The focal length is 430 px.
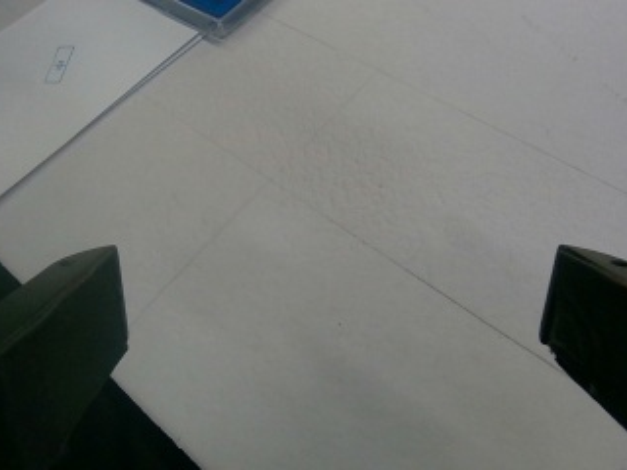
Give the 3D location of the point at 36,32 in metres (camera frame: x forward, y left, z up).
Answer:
(0.251, 0.170, 0.125)

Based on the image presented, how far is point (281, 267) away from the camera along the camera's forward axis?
18.3 centimetres

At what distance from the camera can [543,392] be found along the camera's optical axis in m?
0.160

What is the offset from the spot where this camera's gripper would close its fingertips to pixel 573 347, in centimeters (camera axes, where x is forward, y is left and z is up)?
(-2.5, -4.9, -1.6)

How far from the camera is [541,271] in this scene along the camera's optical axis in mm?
182

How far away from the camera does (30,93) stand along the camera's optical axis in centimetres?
22.8

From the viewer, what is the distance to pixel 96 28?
0.252 metres

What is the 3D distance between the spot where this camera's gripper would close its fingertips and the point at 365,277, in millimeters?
71

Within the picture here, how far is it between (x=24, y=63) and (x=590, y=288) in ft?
0.960

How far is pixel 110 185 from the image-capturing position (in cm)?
20.2

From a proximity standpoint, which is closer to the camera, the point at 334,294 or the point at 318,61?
the point at 334,294

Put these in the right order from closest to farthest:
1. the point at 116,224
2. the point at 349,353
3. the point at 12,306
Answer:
the point at 12,306 → the point at 349,353 → the point at 116,224

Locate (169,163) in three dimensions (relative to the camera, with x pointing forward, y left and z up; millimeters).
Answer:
(208, 72, 35)

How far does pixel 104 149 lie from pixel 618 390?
221 mm

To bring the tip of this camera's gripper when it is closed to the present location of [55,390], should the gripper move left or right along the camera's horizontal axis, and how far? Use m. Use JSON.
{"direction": "left", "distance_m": 0.044}

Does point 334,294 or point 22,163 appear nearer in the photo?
point 334,294

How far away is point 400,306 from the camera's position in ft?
0.574

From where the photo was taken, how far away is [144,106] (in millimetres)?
225

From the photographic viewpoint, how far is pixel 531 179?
0.203 metres

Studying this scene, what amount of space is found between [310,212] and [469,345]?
0.086m

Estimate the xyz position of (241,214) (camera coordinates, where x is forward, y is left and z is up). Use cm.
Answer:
(19.5, 3.3, 0.9)

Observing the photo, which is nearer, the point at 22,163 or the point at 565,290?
the point at 565,290

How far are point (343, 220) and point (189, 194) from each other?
0.074 m

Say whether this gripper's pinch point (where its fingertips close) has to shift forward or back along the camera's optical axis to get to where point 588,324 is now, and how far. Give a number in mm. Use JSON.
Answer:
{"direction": "back", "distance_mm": 29}

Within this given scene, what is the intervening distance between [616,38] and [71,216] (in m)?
0.307

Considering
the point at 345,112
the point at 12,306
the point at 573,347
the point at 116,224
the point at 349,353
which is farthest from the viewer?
the point at 345,112

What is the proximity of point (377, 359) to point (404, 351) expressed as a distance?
1.1cm
